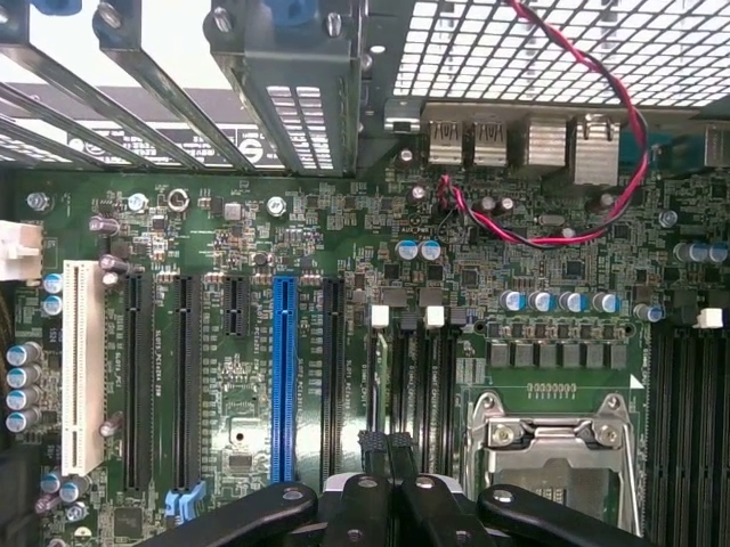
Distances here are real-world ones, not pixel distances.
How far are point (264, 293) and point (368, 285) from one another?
4.5cm

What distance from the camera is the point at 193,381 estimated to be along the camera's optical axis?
0.191 m

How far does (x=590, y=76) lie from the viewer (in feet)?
0.448

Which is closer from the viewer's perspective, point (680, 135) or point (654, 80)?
point (654, 80)

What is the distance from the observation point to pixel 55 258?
0.190 metres

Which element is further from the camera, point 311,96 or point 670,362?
point 670,362

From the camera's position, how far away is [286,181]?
0.193 metres

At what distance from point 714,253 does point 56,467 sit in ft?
0.972

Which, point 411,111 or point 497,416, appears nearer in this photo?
point 411,111

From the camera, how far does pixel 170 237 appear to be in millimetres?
192

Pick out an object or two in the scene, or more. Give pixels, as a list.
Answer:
- red-and-black cable (640, 166)

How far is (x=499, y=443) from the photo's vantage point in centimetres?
19.3

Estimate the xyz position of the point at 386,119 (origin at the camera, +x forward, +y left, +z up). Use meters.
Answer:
(0.168, -0.008, 0.060)

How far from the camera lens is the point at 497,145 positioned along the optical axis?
179 millimetres

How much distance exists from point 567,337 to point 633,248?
50 mm

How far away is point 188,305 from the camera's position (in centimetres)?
18.7

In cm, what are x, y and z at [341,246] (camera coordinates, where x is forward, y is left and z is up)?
(19.4, 1.0, 1.4)

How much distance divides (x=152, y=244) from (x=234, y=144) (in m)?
0.071
